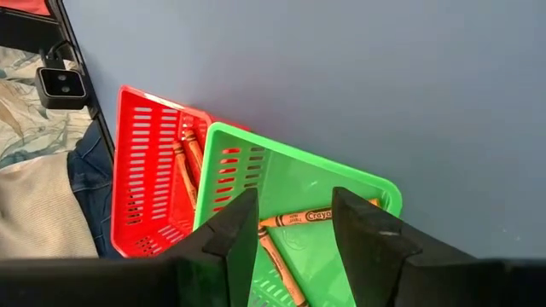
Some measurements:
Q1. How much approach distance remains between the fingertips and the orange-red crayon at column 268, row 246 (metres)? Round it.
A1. About 0.08 metres.

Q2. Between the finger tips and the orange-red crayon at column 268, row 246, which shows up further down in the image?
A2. The orange-red crayon at column 268, row 246.

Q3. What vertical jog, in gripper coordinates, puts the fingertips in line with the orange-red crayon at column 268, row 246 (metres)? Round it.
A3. Down by 0.09 metres.

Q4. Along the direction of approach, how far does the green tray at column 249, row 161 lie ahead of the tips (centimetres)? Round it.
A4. About 9 centimetres.

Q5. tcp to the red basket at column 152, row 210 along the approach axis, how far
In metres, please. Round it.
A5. About 0.15 metres.

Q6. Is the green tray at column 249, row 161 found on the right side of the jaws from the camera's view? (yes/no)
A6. No.

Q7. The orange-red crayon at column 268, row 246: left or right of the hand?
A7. Left.

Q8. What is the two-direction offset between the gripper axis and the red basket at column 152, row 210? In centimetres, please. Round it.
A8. Left by 13 centimetres; down by 10 centimetres.

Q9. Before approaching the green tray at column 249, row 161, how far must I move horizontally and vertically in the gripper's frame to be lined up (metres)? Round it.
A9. Left by 0.03 metres; down by 0.02 metres.

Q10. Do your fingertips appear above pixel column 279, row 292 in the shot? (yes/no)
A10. Yes.

